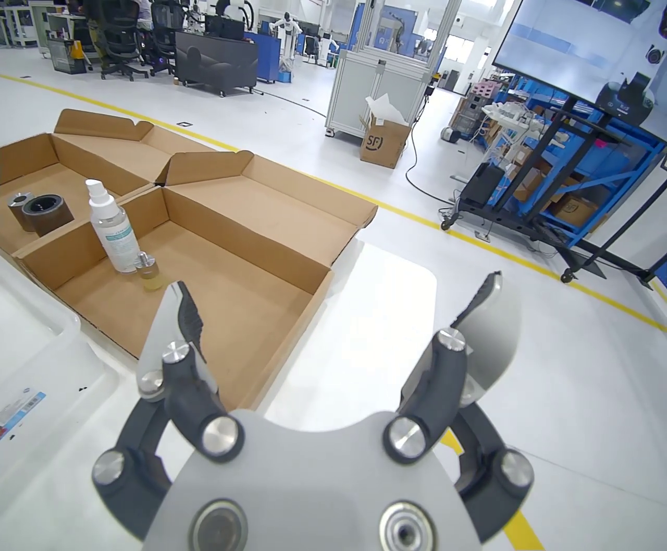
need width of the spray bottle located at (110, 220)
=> 4.2cm
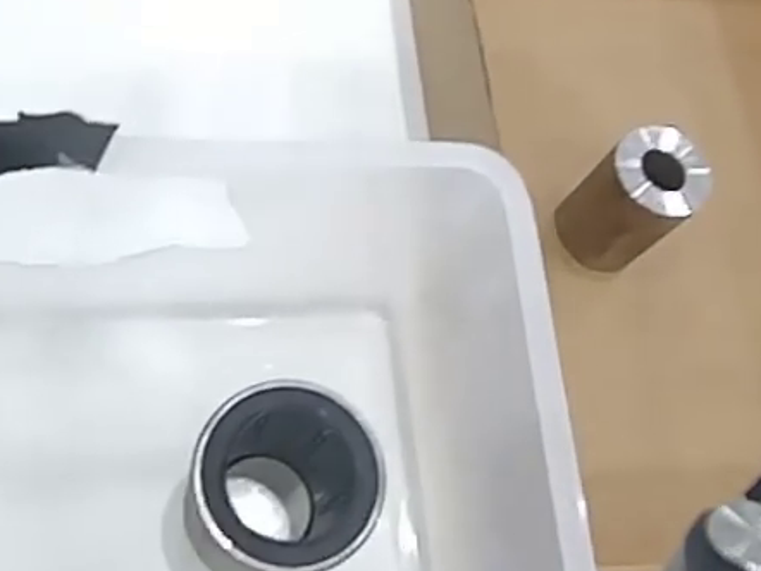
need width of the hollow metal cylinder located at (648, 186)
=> 3.6cm
